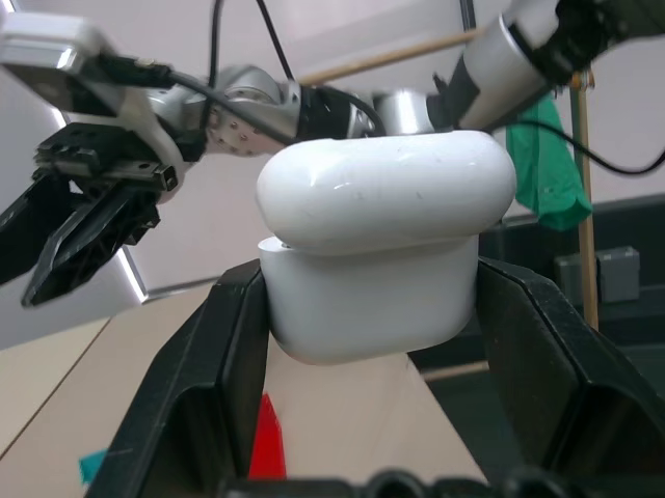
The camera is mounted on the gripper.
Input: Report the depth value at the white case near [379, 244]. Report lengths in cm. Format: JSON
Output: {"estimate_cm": 7.7}
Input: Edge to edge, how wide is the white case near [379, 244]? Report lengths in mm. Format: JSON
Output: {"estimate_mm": 47}
